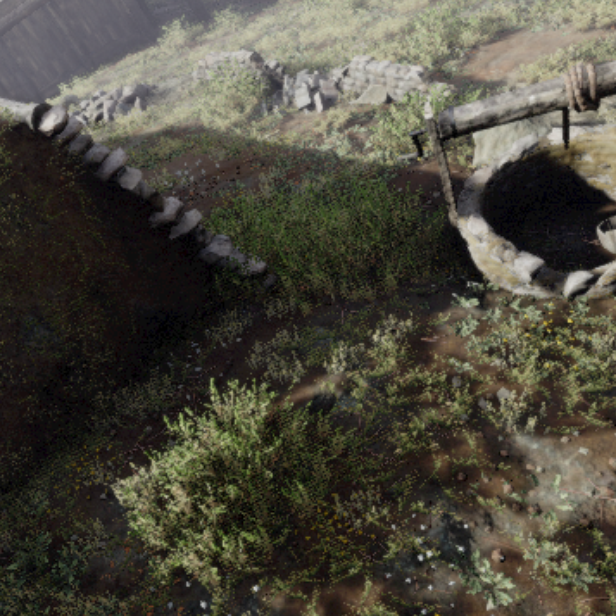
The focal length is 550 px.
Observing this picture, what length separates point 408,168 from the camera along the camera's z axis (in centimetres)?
847

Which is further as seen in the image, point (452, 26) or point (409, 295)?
point (452, 26)

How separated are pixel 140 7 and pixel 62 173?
19730mm

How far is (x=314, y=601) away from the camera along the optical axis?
13.0 feet

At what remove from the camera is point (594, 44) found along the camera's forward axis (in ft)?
32.6

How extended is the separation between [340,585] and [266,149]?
26.5 ft

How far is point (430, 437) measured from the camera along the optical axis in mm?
4853

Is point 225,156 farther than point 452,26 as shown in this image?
No

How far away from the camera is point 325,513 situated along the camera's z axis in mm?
4391

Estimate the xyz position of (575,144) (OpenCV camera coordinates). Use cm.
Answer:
(271, -169, 644)

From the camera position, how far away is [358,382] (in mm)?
5403

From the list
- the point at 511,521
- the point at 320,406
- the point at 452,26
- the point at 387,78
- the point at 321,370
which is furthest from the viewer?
the point at 452,26

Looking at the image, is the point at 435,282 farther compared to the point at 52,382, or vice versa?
the point at 435,282

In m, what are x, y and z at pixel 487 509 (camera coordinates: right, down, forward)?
(1.28, 1.50, 4.30)

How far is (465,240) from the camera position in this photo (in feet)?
20.5

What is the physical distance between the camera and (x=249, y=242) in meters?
7.23

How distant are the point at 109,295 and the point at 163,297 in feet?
2.09

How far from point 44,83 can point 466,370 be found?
67.8 feet

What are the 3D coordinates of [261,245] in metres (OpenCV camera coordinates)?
(-0.61, -0.75, 6.81)

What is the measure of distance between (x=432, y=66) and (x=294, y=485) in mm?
9549

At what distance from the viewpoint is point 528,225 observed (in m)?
6.73

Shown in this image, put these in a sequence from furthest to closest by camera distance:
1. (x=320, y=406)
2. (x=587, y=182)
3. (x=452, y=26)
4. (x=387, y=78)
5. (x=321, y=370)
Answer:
(x=452, y=26), (x=387, y=78), (x=587, y=182), (x=321, y=370), (x=320, y=406)

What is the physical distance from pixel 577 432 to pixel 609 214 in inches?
117
